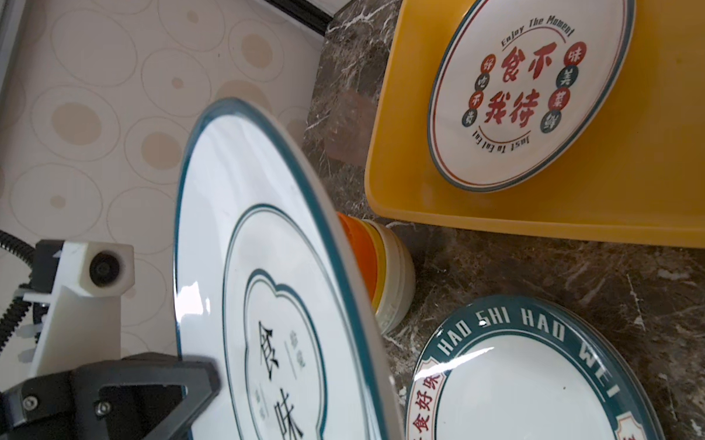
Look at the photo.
Looking through the camera, pixel 571,140 is about 25cm away.
Given pixel 240,121 and pixel 375,133, the farther one from the lens is pixel 375,133.
Between pixel 420,201 and pixel 244,348, the lens is nearest to pixel 244,348.
The distance from the camera to pixel 646,268 is 22cm.
